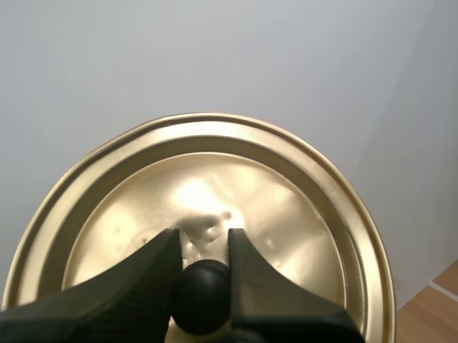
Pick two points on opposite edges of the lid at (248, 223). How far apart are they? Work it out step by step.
Physical span ≈ 15.6 cm
Endpoints: (42, 204), (378, 235)
Apparent span = √((378 − 42)² + (235 − 204)²) = 337 px
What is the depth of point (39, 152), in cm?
29.6
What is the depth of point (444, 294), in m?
0.60
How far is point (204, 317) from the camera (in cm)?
10.5
